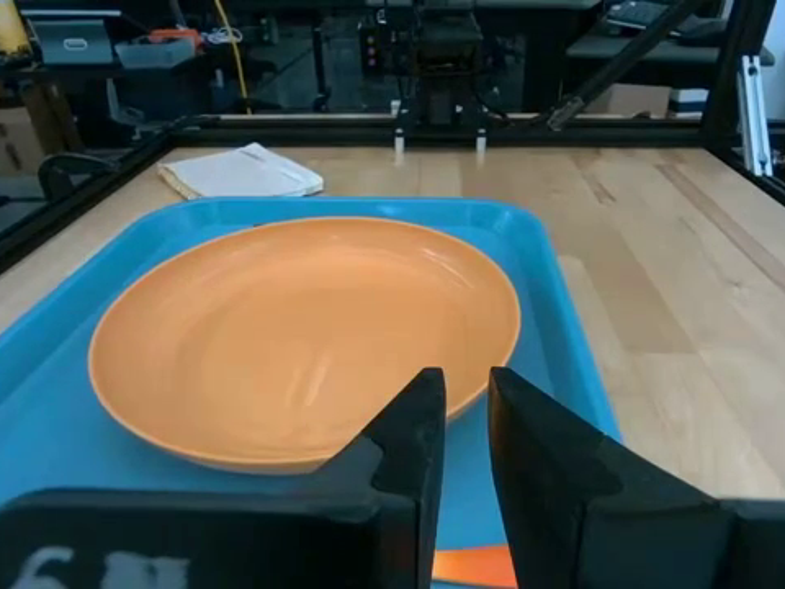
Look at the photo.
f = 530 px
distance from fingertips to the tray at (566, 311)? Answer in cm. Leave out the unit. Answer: 24.5
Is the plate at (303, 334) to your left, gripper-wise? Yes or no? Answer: Yes
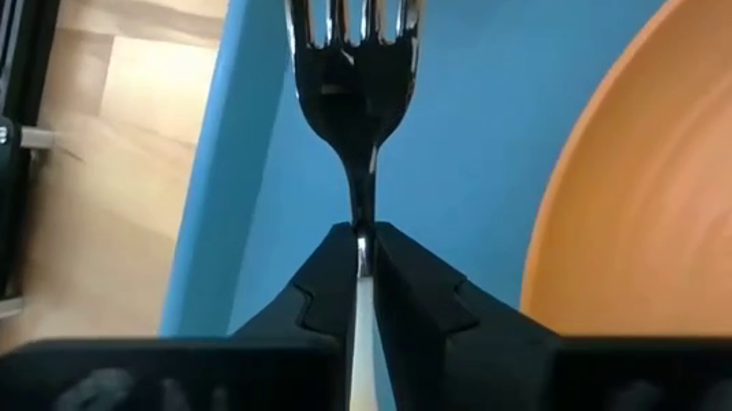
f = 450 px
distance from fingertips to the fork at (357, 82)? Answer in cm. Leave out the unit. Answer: 4.1
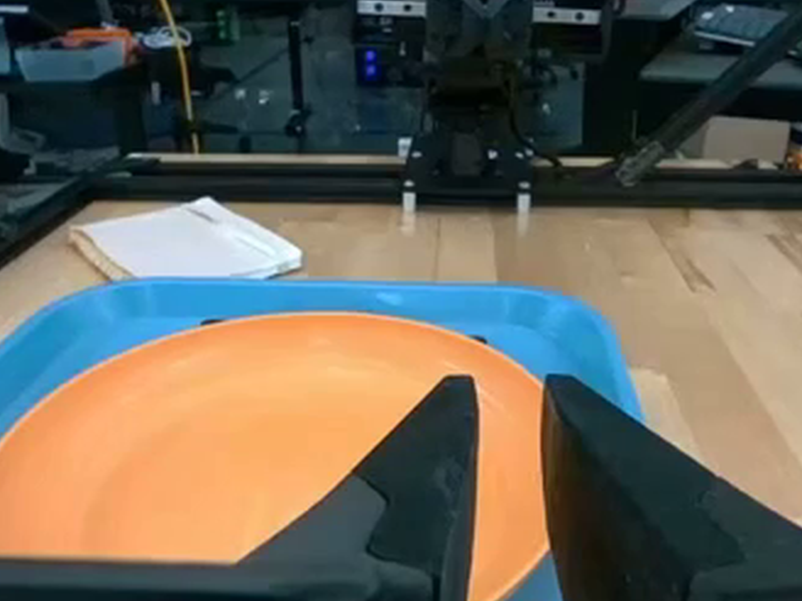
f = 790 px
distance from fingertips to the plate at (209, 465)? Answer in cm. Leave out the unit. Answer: 30.7
